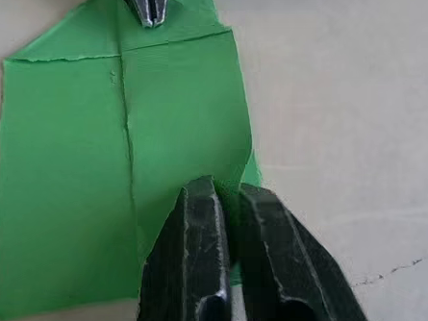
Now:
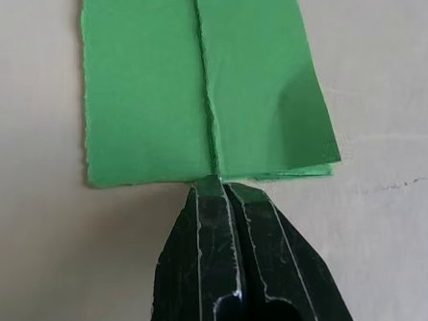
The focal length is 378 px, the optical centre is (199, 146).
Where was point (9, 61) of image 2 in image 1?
out of view
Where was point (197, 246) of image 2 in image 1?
on the gripper
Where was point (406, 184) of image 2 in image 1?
[381, 276]
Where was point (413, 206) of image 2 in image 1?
[393, 303]
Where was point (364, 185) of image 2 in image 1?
hidden
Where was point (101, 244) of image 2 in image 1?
out of view
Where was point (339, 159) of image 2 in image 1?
hidden
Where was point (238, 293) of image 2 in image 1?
on the gripper
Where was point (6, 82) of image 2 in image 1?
out of view
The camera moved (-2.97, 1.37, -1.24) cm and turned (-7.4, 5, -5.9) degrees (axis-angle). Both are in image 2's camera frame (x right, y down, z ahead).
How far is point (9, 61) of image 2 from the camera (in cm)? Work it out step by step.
Same point in image 1: out of view, so can't triangulate
Depth by eye ≈ 10.5 cm
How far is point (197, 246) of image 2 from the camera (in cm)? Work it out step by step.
Same point in image 1: it moves with the camera, so can't triangulate
Depth by eye ≈ 6.7 cm
